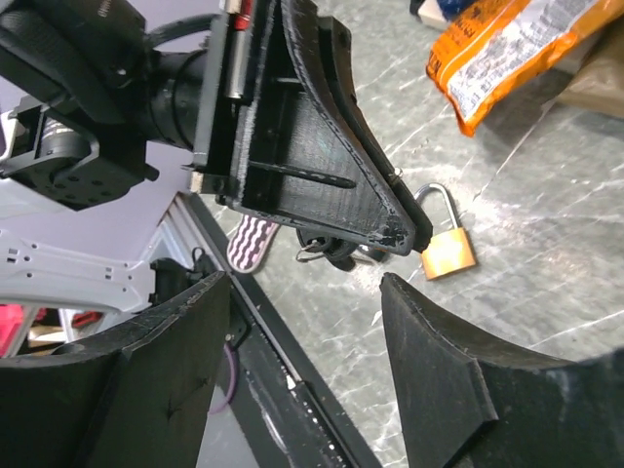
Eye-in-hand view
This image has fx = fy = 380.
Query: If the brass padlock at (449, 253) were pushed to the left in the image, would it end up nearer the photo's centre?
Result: yes
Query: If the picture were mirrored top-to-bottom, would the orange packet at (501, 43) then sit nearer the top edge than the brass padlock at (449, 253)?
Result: no
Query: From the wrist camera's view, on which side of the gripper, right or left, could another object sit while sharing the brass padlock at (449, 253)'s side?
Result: right
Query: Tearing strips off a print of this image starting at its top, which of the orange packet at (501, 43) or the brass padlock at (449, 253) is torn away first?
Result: the orange packet
